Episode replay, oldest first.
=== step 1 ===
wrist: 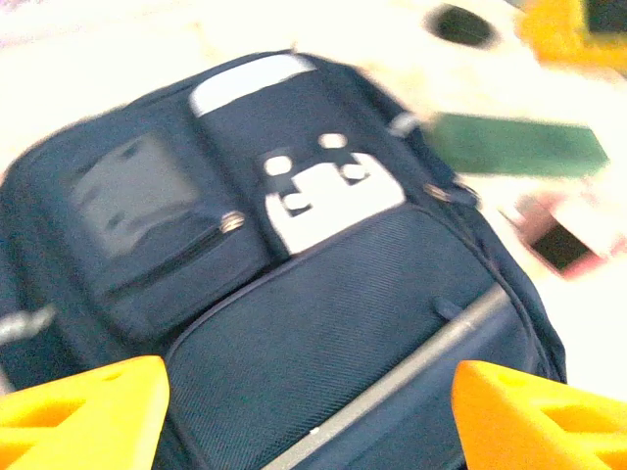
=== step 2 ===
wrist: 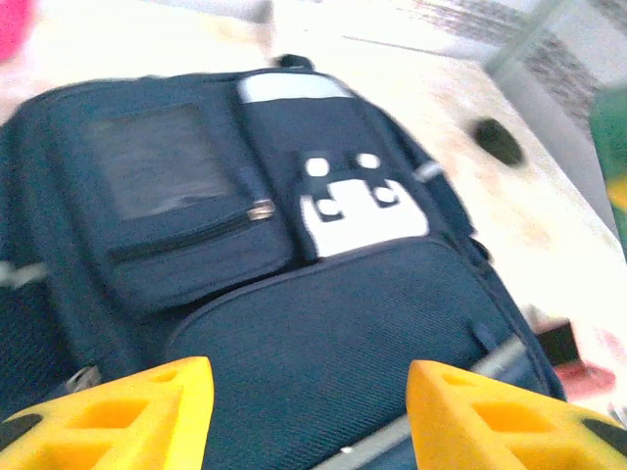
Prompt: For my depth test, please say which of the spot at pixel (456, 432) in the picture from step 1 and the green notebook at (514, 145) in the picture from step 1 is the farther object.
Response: The green notebook at (514, 145) in the picture from step 1

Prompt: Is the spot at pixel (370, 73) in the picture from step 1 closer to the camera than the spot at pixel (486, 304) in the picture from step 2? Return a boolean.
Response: False

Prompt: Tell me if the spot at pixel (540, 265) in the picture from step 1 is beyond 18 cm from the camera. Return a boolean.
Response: True

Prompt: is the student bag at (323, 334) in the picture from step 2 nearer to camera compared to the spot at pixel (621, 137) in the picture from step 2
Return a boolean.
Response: True

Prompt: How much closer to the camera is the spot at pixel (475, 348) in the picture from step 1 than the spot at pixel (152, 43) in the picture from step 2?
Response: 15.1 cm

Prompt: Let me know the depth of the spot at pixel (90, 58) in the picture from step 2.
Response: 36.3 cm

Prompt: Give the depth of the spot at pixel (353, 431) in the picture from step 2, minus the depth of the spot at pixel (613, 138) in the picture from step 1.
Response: -28.6 cm

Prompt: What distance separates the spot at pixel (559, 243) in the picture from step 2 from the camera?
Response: 53.4 cm

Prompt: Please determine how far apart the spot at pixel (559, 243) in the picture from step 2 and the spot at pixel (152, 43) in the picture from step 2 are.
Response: 57.6 cm

